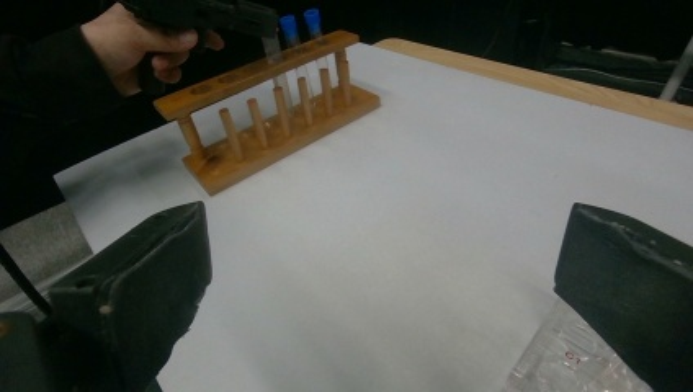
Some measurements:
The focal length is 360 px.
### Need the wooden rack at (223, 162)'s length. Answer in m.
Roughly 0.206 metres.

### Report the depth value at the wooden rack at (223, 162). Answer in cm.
Roughly 37.6 centimetres.

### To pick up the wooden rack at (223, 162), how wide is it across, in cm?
Roughly 10.2 centimetres.

